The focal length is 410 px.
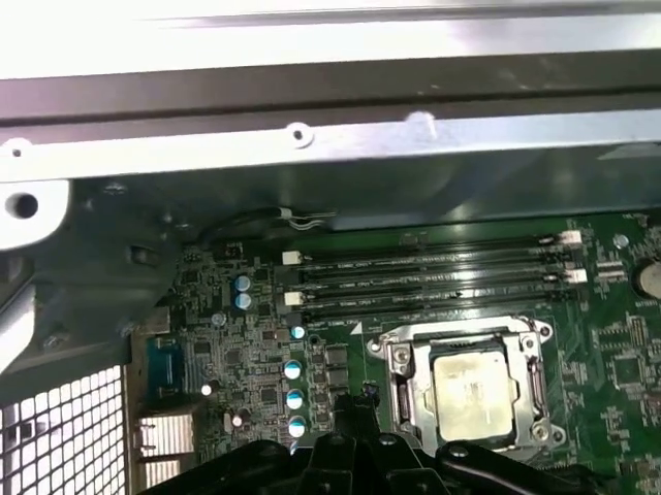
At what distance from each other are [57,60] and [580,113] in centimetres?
9.9

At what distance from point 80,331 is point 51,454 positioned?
0.147 ft

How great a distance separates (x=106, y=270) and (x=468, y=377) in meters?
0.18

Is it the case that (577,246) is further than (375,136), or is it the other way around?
(577,246)

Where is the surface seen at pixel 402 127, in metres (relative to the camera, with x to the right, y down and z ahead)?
(0.014, -0.024, 0.077)

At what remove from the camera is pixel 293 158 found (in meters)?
0.08

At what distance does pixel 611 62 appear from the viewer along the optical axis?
79 millimetres

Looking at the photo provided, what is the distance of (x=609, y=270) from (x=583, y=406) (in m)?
0.08

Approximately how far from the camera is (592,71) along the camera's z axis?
0.08 metres

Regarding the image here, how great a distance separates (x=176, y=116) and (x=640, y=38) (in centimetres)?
9.1

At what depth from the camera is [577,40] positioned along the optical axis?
0.258ft

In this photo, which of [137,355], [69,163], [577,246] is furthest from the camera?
[577,246]

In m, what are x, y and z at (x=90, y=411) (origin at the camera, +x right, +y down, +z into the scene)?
(-0.089, 0.059, 0.151)

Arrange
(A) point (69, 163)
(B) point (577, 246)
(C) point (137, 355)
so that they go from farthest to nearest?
(B) point (577, 246)
(C) point (137, 355)
(A) point (69, 163)

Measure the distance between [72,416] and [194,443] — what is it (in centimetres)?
6.4

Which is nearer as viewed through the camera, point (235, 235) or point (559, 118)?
point (559, 118)

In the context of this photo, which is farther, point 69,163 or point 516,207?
point 516,207

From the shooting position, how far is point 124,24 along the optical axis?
75 millimetres

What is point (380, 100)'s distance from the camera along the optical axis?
77mm

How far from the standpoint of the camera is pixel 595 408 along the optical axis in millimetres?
225

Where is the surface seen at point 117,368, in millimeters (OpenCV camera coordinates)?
(-92, 50, 176)

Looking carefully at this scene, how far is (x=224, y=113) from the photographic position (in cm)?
7.5

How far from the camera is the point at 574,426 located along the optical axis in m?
0.22
